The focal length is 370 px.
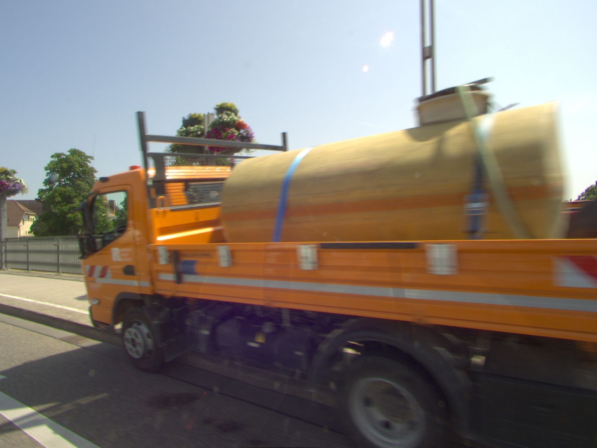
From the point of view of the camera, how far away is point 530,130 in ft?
7.32

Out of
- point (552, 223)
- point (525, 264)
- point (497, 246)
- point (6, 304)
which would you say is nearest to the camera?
point (525, 264)

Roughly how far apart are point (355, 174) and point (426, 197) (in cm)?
54

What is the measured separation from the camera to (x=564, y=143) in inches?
88.3

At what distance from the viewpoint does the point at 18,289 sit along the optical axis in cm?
880

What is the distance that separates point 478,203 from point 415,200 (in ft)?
1.24

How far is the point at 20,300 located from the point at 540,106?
9.12 metres

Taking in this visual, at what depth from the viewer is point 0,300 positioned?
24.4 feet

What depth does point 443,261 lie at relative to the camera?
74.7 inches

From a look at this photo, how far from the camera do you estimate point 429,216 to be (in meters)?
2.42

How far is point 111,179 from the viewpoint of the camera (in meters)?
3.92

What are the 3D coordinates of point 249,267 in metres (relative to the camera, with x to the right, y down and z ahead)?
(-0.36, 0.31, 2.65)

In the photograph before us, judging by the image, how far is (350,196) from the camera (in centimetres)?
266

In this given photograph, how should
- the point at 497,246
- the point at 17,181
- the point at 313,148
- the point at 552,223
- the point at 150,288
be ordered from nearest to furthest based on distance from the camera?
the point at 497,246 < the point at 552,223 < the point at 313,148 < the point at 150,288 < the point at 17,181

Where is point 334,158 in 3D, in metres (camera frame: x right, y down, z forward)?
(0.28, -0.49, 2.89)

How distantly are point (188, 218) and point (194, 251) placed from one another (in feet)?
1.04

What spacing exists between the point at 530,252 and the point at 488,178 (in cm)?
45

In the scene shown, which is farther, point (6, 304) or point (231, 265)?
point (6, 304)

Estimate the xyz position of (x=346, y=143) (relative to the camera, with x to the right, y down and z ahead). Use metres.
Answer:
(0.40, -0.66, 3.16)

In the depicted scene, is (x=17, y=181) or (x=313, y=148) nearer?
(x=313, y=148)

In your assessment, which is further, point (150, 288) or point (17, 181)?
point (17, 181)

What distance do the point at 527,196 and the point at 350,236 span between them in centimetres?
110

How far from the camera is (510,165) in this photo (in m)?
2.18
